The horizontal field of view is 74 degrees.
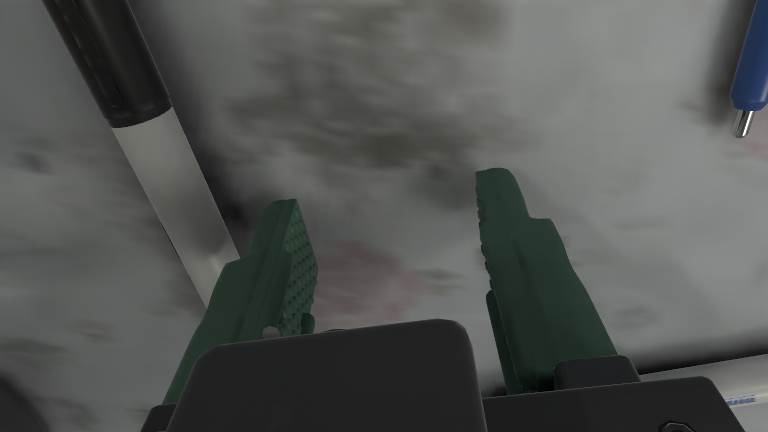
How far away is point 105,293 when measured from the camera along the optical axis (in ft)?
0.627

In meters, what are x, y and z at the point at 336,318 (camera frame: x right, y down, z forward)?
(-0.018, 0.040, 0.196)

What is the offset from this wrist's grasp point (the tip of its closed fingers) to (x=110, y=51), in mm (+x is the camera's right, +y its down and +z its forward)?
(-70, -42, -34)

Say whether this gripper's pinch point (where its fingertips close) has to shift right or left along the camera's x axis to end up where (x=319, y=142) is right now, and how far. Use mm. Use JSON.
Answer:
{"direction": "left", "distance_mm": 22}

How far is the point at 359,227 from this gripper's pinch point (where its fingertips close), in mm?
19

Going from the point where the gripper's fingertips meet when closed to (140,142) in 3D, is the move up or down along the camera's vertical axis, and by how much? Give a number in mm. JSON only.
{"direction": "up", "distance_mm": 22}

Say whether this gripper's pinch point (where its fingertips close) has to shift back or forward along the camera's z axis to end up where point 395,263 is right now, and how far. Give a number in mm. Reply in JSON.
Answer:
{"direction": "forward", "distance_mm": 23}

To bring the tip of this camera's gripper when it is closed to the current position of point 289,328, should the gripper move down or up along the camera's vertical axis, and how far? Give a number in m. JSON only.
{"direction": "down", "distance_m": 0.026}

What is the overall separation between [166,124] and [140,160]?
0.012 m

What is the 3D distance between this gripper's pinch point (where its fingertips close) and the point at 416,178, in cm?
1.7

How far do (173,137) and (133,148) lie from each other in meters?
0.011

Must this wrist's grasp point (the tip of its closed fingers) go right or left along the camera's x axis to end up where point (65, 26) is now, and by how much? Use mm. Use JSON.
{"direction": "left", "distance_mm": 78}

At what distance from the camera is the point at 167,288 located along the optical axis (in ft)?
0.623

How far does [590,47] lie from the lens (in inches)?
5.54

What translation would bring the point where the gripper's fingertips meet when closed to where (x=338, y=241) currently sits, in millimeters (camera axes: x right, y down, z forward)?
(-18, 7, 19)

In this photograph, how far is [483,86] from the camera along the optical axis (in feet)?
0.483

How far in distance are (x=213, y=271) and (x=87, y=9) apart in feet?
0.263

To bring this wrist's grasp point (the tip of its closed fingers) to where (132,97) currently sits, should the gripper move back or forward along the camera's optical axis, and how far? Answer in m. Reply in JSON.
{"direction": "back", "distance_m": 0.028}

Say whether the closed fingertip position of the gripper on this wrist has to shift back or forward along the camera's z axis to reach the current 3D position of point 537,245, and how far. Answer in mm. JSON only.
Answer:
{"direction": "back", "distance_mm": 46}

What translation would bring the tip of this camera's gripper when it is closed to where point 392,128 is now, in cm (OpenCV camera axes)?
(0.0, -2.9, -0.4)
